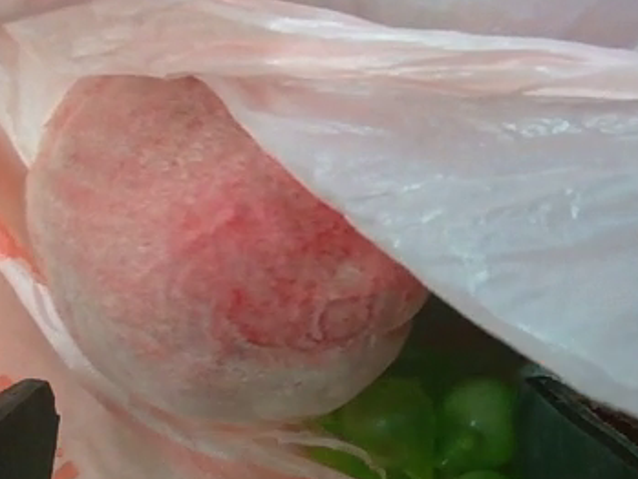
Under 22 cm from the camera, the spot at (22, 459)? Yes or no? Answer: Yes.
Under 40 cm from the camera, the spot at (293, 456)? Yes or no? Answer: Yes.
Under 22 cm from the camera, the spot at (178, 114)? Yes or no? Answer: Yes.
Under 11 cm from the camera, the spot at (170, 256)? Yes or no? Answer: No.
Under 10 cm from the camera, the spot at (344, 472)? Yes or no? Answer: No.
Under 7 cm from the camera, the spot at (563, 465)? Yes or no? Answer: No.
